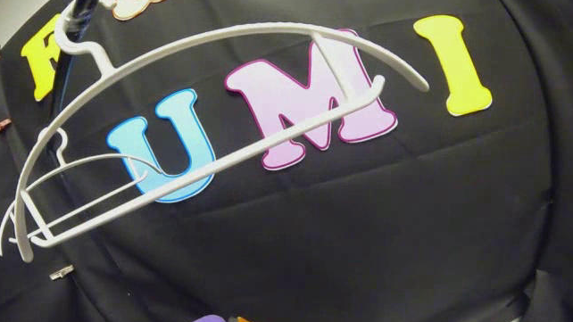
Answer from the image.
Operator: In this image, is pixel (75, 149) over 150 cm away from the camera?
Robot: nope
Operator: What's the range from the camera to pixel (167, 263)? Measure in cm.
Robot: approx. 79 cm
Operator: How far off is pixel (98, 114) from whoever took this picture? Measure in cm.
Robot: approx. 72 cm
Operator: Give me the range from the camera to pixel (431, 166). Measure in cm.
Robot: approx. 70 cm
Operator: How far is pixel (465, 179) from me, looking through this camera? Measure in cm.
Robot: approx. 70 cm
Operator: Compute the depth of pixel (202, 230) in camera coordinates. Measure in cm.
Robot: approx. 77 cm
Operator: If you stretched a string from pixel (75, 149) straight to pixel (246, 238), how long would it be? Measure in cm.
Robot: approx. 64 cm
